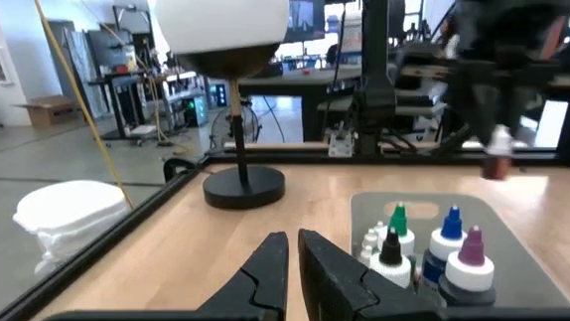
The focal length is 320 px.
Input: Sweeping a ruler's edge bottom-to-top across the picture, which object does it meet first, the bottle near (466, 282) or the white cap near (500, 144)?
Output: The bottle.
Input: Suppose the image is rotated 180 degrees. Which of the bottle near (466, 282) or the white cap near (500, 144) would end up nearer the top edge?
Output: The bottle.
Input: Turning the picture 90 degrees anticlockwise into portrait, which half would hold the bottle near (466, 282), the bottom or top?
Output: Top.
Input: Going to the bottle near (466, 282) and then back again, does the gripper move rightward first, in the camera's view?
Output: Yes.
